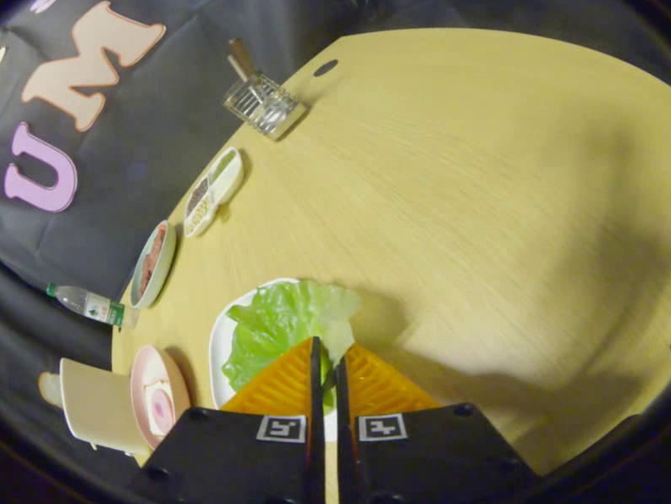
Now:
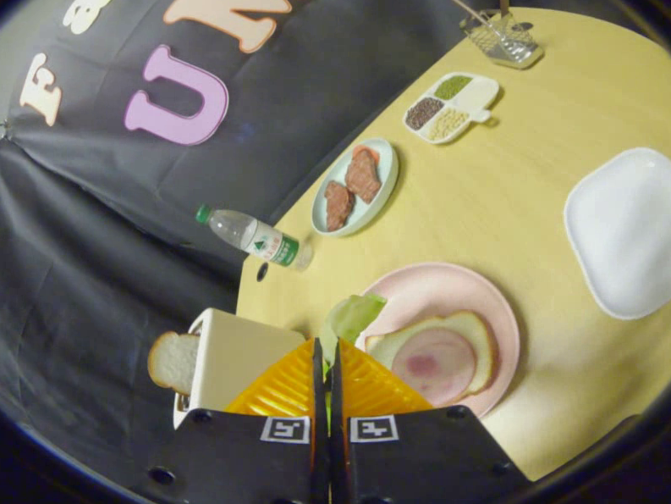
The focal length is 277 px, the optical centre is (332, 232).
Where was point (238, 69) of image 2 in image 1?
[80, 144]
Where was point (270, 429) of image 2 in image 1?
on the gripper
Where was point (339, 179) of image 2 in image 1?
[149, 252]
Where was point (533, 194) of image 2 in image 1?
[216, 301]
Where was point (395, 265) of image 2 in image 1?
[158, 342]
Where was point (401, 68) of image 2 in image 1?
[218, 128]
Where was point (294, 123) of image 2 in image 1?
[129, 190]
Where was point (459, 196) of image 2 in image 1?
[187, 290]
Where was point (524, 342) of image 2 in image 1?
hidden
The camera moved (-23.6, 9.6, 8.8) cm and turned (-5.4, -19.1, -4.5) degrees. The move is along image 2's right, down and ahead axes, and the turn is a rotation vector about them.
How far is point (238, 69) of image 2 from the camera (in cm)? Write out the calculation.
In image 1: (80, 144)
Lens distortion: too large to triangulate
Estimated depth ≈ 57.6 cm
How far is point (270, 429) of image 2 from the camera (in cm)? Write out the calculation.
In image 1: it moves with the camera, so can't triangulate
Estimated depth ≈ 6.0 cm
